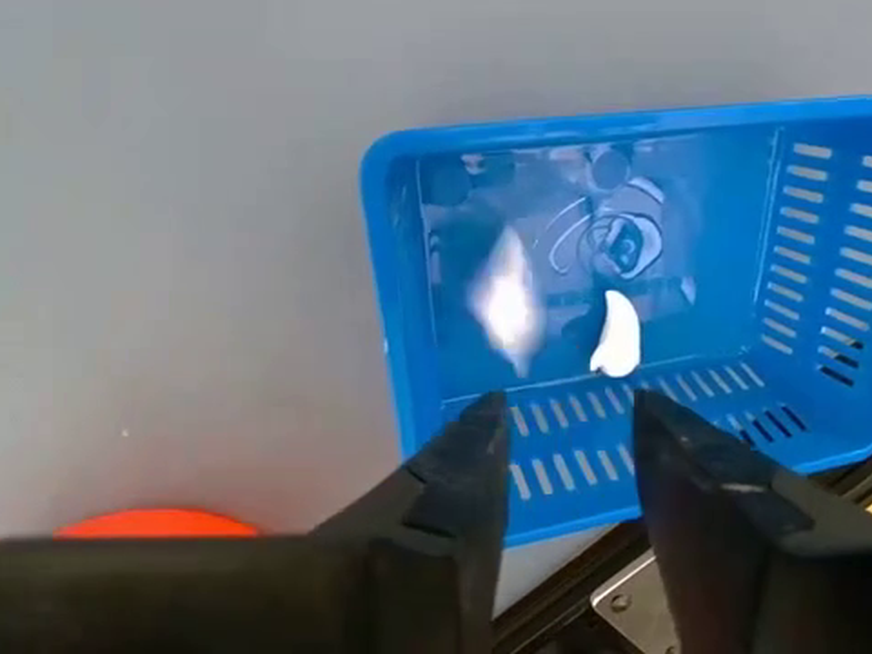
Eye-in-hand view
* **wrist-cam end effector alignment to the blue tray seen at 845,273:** 10 centimeters to the right / 1 centimeter up.
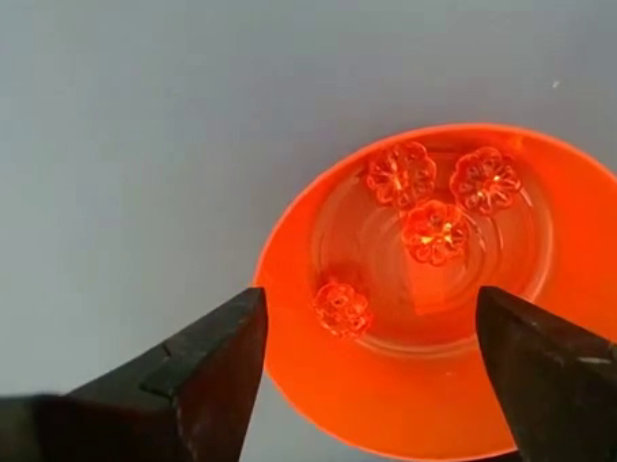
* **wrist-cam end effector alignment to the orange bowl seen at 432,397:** 3 centimeters to the right / 7 centimeters down.
